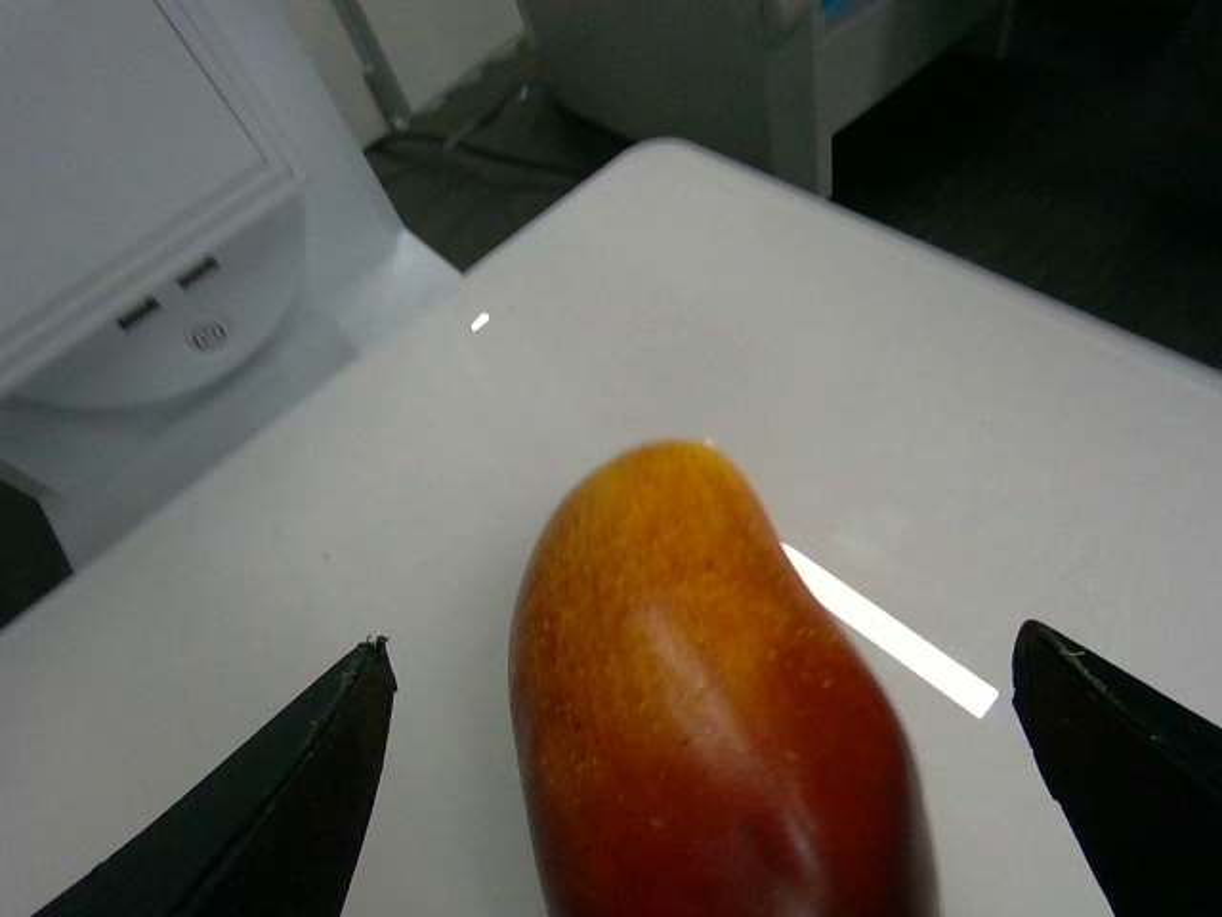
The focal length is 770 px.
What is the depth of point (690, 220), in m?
0.262
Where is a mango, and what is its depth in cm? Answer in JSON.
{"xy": [707, 707], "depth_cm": 10.9}
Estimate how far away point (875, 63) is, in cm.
33.0
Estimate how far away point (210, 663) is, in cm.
20.4
